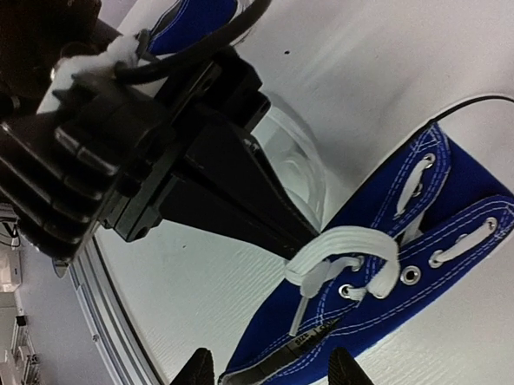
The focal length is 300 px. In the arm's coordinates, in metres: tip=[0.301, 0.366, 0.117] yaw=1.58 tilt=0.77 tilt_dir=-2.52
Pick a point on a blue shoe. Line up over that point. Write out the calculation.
Blue shoe: pixel (429, 216)
Spot straight below the gripper: (336, 318)
Offset right in the image ≈ 0.050 m
Offset up in the image ≈ 0.054 m
Image right, in the arm's axes = (cos(yaw), sin(yaw)) = (cos(1.58), sin(1.58)) = (-0.009, 1.000)
Image up, in the arm's axes = (-sin(yaw), cos(yaw)) = (-1.000, -0.009)
Move = offset right × image right + offset up × image up = 0.050 × (-0.009, 1.000) + 0.054 × (-1.000, -0.009) = (-0.054, 0.050) m
Goal = tip + move = (0.301, 0.366) + (-0.054, 0.050) = (0.247, 0.416) m
Length of the move = √((-0.054)² + 0.050²) = 0.074 m
Lined up before the move (within 0.02 m)? 0.074 ≥ 0.02, so no
